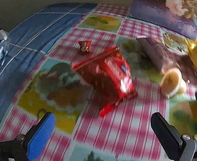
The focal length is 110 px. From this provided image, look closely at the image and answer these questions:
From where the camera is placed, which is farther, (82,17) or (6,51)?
(82,17)

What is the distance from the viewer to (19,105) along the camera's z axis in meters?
0.16

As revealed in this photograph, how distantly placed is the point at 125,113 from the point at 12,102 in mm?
198

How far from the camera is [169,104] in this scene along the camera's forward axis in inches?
6.35

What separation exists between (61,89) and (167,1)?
417 millimetres

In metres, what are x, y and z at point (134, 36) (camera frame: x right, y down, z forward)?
(0.093, -0.114, 0.271)

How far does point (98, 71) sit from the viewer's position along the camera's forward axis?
0.14 metres

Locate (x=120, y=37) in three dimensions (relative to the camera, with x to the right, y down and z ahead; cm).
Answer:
(5.4, -10.8, 26.6)

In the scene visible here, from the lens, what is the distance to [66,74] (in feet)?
0.65

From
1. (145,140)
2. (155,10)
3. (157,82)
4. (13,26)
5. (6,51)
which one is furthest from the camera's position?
(13,26)

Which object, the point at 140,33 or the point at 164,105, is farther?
the point at 140,33

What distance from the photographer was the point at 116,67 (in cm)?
14.3

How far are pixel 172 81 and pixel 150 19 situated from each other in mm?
282

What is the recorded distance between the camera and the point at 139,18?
0.34 m

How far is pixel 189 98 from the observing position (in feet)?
0.54

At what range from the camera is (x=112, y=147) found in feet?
0.42

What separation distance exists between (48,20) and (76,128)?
0.39 m
